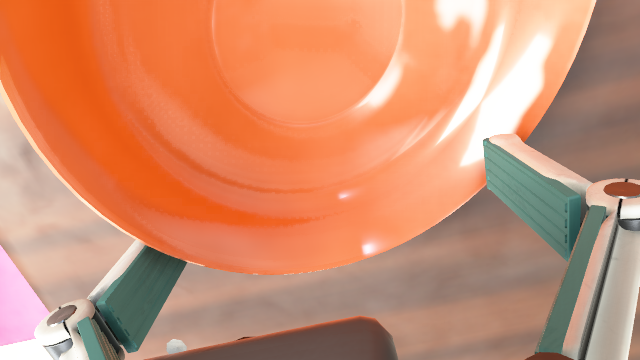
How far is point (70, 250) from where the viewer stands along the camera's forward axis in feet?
0.721

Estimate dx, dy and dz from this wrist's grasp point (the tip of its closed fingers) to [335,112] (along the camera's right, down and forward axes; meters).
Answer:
(0.004, -0.042, 0.004)

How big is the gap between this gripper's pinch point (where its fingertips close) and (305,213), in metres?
0.015

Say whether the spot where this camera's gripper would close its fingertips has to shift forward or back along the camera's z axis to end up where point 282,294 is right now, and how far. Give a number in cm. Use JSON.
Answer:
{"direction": "forward", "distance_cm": 6.1}

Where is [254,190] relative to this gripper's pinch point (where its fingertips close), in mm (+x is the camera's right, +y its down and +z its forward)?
(-34, -5, 1)

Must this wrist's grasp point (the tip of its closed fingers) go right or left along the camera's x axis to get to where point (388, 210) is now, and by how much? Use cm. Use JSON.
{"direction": "right", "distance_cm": 3.1}

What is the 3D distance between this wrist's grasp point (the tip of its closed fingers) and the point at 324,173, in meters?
0.017

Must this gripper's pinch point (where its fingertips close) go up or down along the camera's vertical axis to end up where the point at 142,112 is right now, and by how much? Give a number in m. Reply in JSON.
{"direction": "up", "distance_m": 0.035}

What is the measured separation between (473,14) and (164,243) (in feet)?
0.513

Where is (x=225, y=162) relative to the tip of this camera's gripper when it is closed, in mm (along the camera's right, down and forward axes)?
(-45, -17, -9)

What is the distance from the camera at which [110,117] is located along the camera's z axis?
0.127 meters

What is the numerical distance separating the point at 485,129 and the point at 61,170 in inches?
6.54

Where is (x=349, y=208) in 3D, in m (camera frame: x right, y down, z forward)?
(0.015, 0.014, 0.186)

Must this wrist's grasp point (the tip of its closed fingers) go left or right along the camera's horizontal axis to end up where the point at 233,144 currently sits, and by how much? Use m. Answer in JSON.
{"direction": "left", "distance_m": 0.041}

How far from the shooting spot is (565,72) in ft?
0.482

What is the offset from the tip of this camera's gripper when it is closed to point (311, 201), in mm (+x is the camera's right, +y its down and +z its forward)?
(-8, 1, 12)

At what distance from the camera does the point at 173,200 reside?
0.146 meters

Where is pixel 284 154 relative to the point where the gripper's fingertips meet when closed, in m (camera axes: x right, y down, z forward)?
(-0.020, -0.022, 0.002)

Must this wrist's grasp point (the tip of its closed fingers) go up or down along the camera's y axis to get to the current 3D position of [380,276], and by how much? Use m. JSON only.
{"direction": "down", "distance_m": 0.050}

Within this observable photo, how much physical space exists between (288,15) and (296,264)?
0.105 metres
